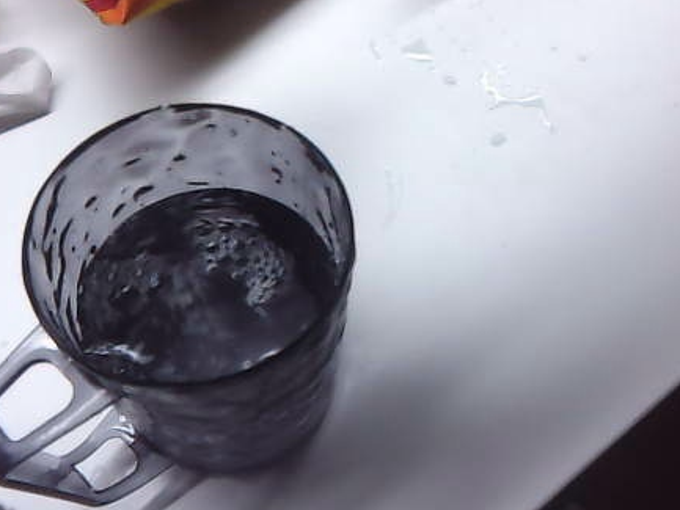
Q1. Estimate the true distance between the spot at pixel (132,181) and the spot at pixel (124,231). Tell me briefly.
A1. Estimated: 2 cm.

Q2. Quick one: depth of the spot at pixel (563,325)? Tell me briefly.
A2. About 26 cm from the camera.

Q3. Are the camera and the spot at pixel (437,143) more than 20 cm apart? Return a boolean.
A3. True

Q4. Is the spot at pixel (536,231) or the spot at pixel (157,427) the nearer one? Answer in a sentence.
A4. The spot at pixel (157,427) is in front.

